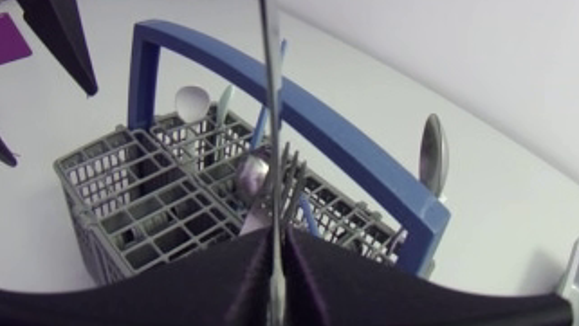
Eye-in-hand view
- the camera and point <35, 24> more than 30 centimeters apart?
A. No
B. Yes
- A.
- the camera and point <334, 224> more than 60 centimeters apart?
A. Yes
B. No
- B.
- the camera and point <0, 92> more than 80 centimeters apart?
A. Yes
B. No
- B.
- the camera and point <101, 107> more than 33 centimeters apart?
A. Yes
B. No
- A.
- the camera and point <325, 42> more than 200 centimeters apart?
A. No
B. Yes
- A.
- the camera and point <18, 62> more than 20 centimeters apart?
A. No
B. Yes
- B.
